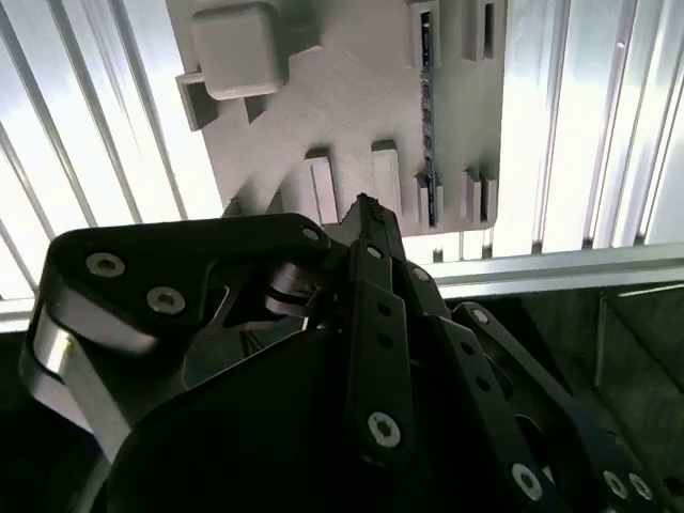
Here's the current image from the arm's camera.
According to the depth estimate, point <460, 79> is 274 millimeters from the camera.
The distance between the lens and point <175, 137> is 307 millimeters.
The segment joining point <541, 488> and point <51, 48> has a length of 357 millimeters.
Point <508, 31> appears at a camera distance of 264 millimeters.
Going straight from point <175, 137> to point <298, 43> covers 115 millimeters.
